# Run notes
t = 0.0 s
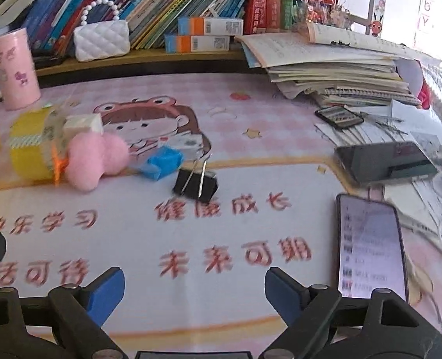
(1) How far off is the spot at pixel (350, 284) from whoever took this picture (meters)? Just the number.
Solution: 0.213
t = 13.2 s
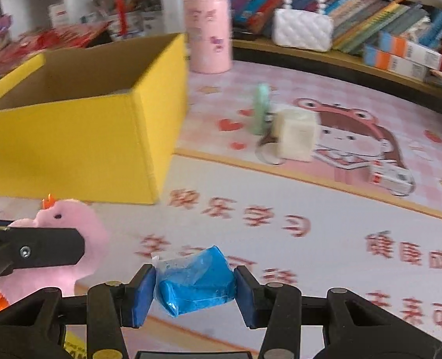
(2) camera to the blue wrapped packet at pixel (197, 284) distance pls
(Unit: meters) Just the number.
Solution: 0.124
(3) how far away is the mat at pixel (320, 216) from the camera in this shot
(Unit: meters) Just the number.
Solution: 0.269
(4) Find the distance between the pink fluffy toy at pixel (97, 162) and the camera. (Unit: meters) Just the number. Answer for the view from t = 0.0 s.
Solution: 0.285
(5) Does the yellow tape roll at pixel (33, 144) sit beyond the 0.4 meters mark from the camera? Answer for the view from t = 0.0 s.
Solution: No
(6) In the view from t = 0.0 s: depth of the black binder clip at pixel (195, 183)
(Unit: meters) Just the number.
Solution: 0.293
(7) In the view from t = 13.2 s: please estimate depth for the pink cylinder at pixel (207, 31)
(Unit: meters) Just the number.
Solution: 0.490
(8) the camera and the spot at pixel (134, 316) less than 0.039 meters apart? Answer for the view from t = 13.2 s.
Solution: No
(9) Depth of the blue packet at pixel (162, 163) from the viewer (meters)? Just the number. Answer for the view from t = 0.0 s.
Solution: 0.310
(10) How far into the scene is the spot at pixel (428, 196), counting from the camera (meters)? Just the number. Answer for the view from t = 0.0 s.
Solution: 0.311
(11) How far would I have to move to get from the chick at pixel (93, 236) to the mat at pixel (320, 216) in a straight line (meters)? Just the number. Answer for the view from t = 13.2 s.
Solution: 0.208
